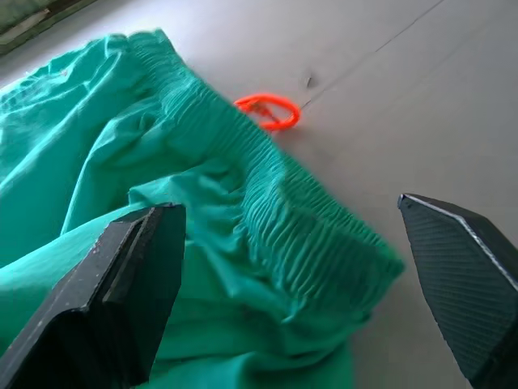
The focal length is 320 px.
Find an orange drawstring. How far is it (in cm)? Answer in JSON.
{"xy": [269, 112], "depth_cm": 18.2}
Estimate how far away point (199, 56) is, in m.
0.228
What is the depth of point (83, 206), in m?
0.124
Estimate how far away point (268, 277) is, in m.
0.098
